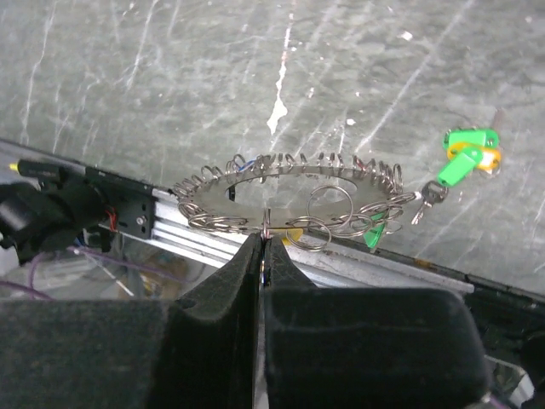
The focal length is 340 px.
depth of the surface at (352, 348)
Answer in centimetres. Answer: Depth: 3.1 centimetres.
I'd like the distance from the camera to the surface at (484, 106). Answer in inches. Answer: That's 12.5 inches.
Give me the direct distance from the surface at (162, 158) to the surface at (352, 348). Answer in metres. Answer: 0.447 metres
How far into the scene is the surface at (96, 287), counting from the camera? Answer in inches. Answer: That's 43.1 inches.
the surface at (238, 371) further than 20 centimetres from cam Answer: No.
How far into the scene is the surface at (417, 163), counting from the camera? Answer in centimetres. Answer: Estimated at 35.1 centimetres.
